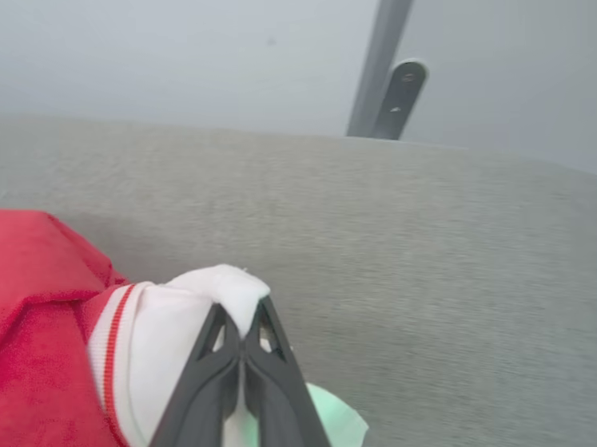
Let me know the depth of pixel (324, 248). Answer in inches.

10.8 in.

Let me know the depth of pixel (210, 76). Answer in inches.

19.0 in.

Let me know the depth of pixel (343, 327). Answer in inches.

9.7 in.

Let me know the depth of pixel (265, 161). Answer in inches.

12.1 in.

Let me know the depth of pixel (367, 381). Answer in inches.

9.2 in.

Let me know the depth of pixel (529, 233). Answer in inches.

11.9 in.

